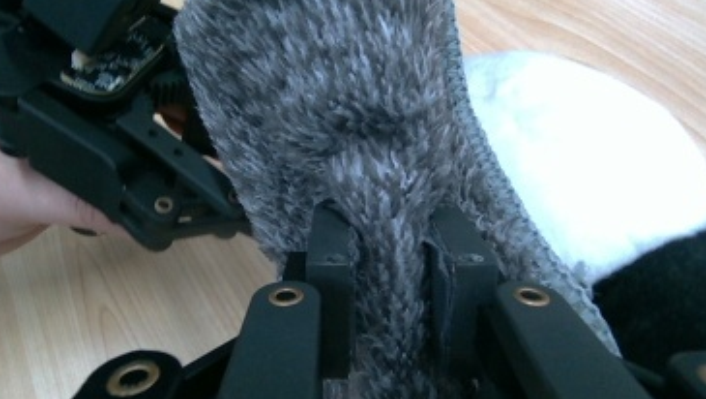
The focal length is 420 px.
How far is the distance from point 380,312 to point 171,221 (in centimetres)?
7.2

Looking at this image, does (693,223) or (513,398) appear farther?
(693,223)

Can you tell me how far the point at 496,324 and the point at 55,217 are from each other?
15.5cm

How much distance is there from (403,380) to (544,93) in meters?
0.101

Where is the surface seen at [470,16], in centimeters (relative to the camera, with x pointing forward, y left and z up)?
(31.1, -8.7, 13.5)

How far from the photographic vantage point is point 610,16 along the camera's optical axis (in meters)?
0.296

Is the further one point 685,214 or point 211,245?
point 211,245

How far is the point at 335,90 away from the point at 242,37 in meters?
0.022

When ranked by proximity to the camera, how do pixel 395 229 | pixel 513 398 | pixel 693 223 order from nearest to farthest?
1. pixel 513 398
2. pixel 395 229
3. pixel 693 223

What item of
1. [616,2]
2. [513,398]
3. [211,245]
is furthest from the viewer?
[616,2]

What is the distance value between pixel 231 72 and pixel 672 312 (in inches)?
4.51

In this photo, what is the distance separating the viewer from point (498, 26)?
303 millimetres

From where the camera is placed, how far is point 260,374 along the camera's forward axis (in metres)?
0.053

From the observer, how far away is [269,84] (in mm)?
88

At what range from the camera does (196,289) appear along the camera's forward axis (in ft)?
0.767

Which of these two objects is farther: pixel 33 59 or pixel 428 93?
pixel 33 59

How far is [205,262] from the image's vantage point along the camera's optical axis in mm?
241

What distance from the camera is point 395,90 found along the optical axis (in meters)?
0.084

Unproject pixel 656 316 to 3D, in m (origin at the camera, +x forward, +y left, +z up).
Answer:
(0.100, -0.073, -0.028)

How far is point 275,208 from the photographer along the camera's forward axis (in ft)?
0.320

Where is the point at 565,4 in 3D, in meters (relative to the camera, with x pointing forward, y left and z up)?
(0.306, -0.154, 0.141)

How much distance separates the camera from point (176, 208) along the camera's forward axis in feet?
0.408

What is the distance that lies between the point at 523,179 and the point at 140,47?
0.430ft
